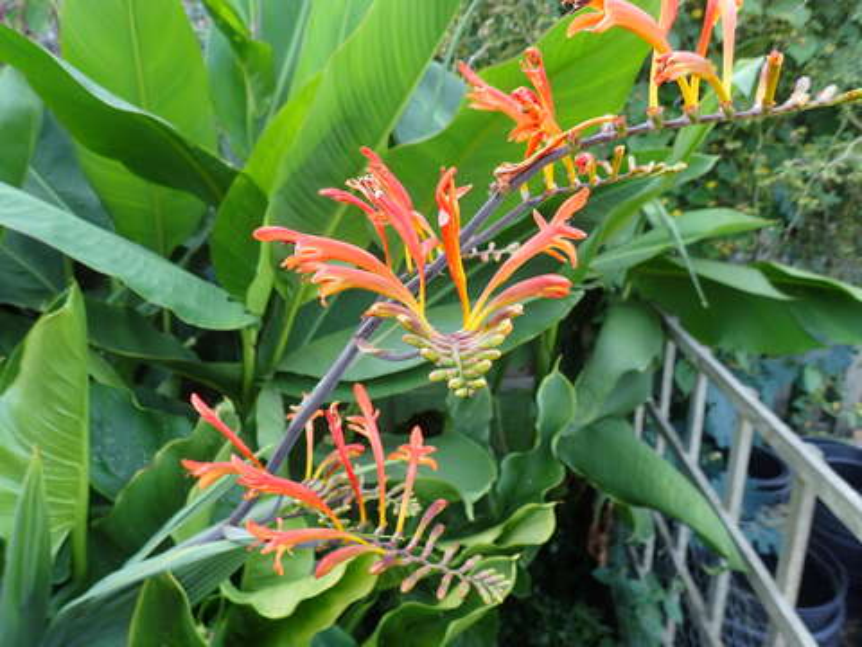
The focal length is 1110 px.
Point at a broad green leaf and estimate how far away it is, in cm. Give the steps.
Position in the image: (392, 333)
Edges: (281, 365), (582, 293)
Apparent size = √((582 - 281)² + (365 - 293)²) = 309 px
Actual size ≈ 19.4 cm
Distance from the camera = focal length × actual size / apparent size = 1110 × 19.4 / 309 = 69.7 cm
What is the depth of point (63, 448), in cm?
56.0
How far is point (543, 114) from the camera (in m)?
0.437
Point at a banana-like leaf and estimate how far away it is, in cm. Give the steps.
Position in the image: (642, 478)
Edges: (571, 430), (742, 567)
Apparent size = √((742 - 571)² + (567 - 430)²) = 219 px
Actual size ≈ 14.9 cm
Distance from the camera = focal length × actual size / apparent size = 1110 × 14.9 / 219 = 75.5 cm
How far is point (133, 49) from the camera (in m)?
0.667
